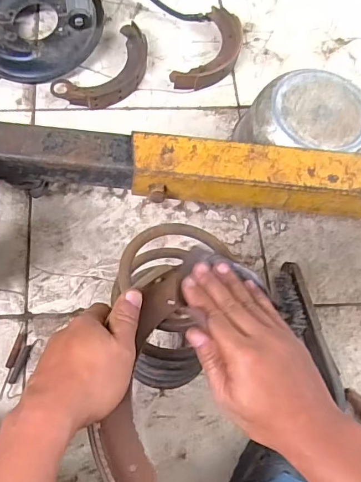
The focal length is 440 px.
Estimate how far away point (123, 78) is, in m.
0.861
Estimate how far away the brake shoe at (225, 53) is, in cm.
90.6
